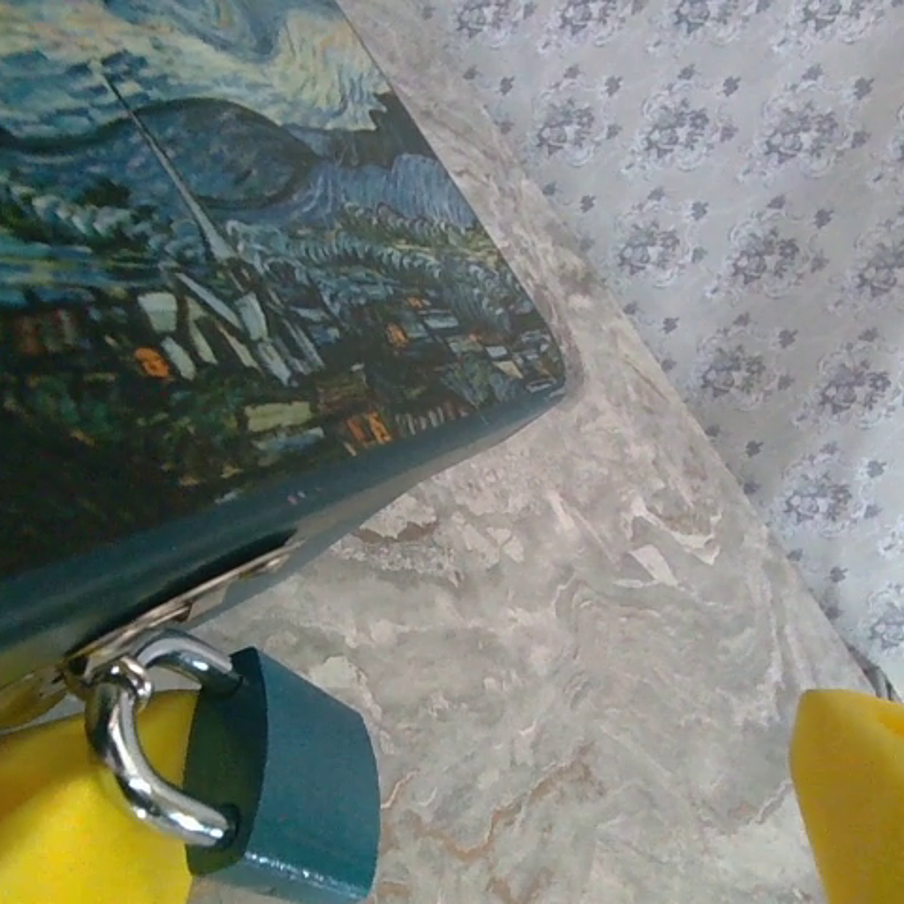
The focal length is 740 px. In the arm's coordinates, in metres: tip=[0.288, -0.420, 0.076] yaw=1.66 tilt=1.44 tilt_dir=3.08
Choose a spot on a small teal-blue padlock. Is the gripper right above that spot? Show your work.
Small teal-blue padlock: at (287, 793)
Going straight down, the gripper lands at: (236, 866)
Gap right in the picture ≈ -0.019 m (as if seen from straight overhead; perspective puts the point's pixel right of the landing spot)
Gap up in the picture ≈ -0.011 m (as if seen from straight overhead; perspective puts the point's pixel above the landing spot)
Picture right, in the arm's axes = (cos(yaw), sin(yaw)) = (cos(1.66), sin(1.66)) = (-0.089, 0.996)
Picture up, in the arm's axes = (-sin(yaw), cos(yaw)) = (-0.996, -0.089)
Move = gap right × picture right + gap up × picture up = -0.019 × (-0.089, 0.996) + (-0.011) × (-0.996, -0.089) = (0.013, -0.018) m
New position = tip + move = (0.288, -0.420) + (0.013, -0.018) = (0.301, -0.438) m
Distance to move = √(0.013² + (-0.018)²) = 0.022 m
Lined up (within 0.02 m)? 0.022 ≥ 0.02, so no
